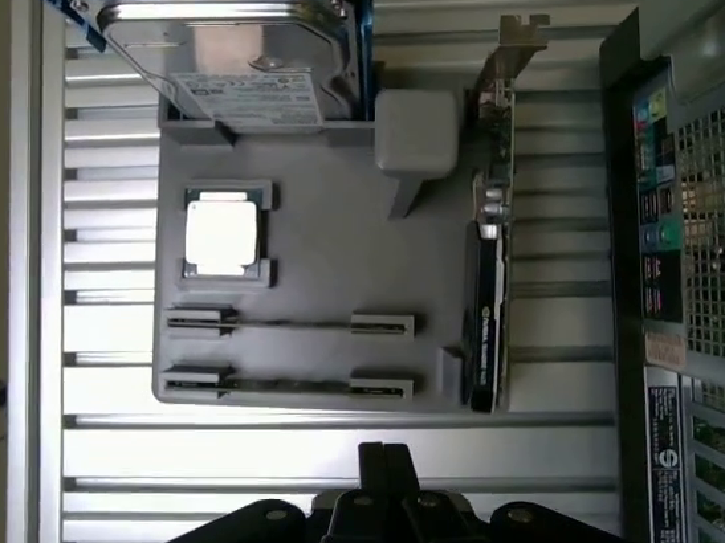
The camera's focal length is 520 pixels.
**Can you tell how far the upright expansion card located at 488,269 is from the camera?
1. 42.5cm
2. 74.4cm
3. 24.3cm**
3

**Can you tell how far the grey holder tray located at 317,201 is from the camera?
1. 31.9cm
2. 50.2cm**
1

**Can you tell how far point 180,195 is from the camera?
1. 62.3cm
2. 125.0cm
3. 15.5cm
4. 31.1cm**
4

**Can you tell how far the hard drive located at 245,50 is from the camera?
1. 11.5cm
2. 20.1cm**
2

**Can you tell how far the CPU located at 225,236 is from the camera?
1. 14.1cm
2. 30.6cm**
2

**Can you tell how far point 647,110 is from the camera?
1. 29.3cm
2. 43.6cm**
1

